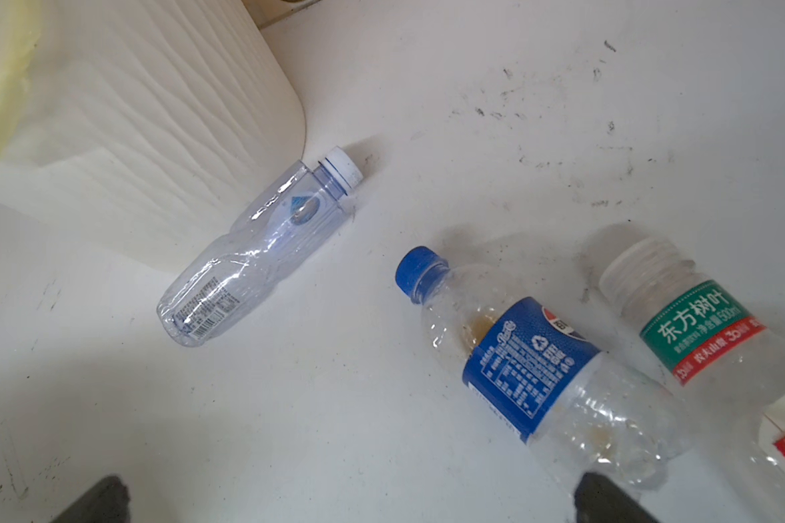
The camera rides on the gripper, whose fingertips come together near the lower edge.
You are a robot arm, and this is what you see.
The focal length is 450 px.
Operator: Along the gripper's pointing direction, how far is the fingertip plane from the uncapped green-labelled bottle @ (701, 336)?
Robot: 99 mm
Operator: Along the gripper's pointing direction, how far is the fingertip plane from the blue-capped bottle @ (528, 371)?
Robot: 102 mm
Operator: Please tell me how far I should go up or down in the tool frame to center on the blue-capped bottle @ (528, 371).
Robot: down: 53 mm
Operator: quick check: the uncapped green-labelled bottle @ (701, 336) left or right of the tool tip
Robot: right
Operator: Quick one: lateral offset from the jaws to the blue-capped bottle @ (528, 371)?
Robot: right: 83 mm
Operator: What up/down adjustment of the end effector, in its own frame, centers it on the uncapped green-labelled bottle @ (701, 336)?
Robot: down: 32 mm
